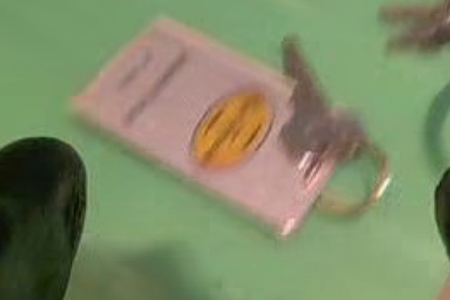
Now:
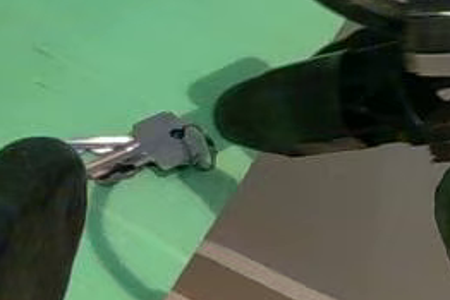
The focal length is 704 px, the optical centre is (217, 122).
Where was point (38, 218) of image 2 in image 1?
on the gripper
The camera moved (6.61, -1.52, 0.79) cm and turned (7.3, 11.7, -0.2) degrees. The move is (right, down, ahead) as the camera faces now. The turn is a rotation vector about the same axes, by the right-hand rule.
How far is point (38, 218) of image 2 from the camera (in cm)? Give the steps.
Match in image 1: it moves with the camera, so can't triangulate
Estimated depth ≈ 8.1 cm
